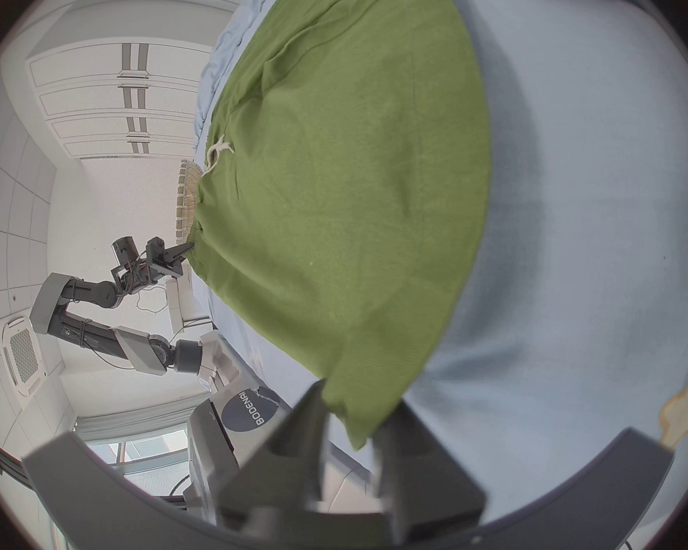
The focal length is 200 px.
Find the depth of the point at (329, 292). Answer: 10.6 centimetres
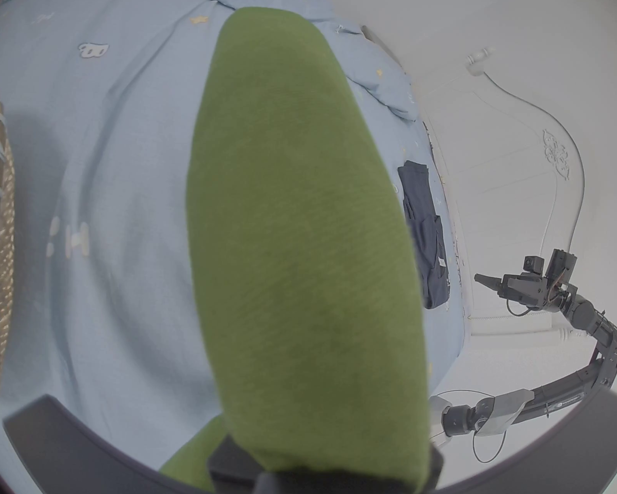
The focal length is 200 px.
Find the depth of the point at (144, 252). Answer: 14.8 centimetres
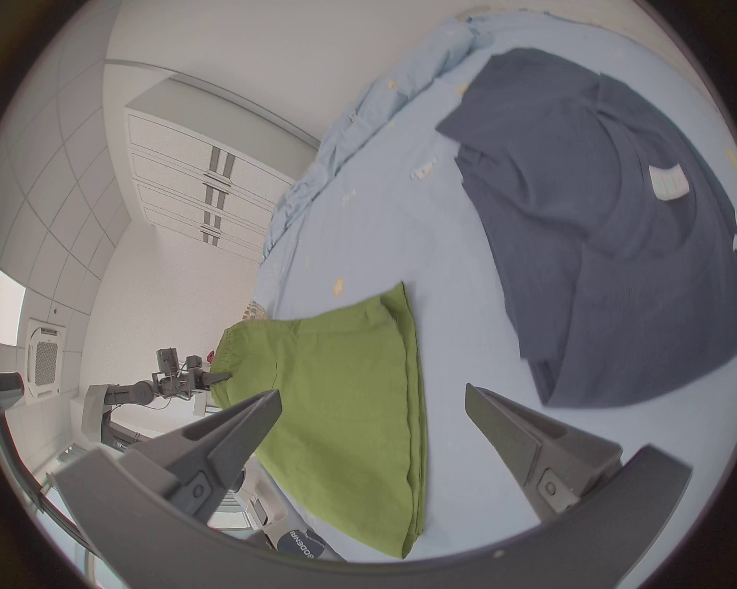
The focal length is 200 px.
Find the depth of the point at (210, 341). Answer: 258.5 centimetres
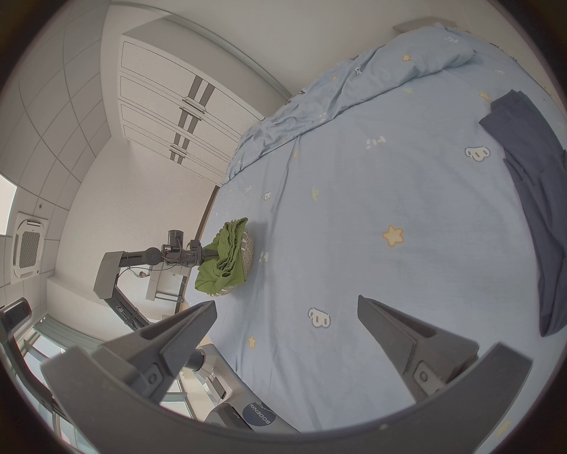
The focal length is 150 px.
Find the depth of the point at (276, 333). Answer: 31.1 centimetres
